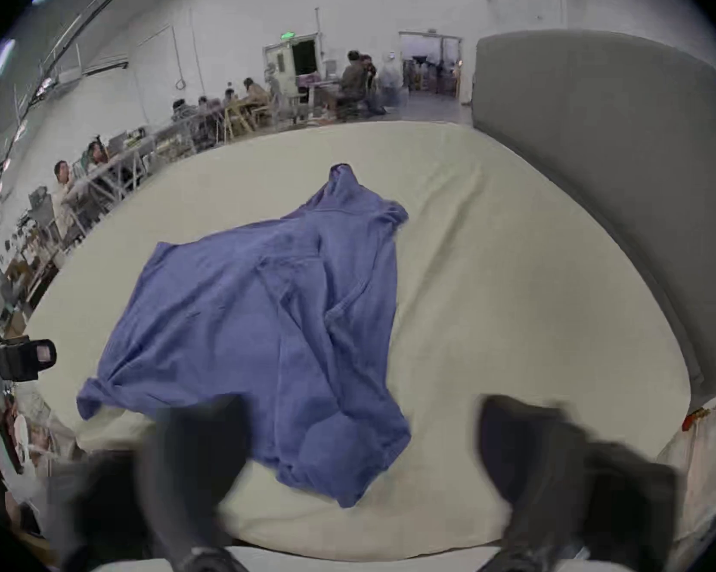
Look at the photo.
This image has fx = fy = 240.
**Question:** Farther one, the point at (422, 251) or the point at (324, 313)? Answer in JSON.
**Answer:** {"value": "point at (422, 251)"}

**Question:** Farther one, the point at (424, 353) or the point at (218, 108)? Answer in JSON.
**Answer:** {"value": "point at (218, 108)"}

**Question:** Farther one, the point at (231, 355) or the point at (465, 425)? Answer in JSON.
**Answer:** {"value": "point at (231, 355)"}

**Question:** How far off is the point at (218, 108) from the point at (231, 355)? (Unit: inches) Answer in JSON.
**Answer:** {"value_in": 207.3}

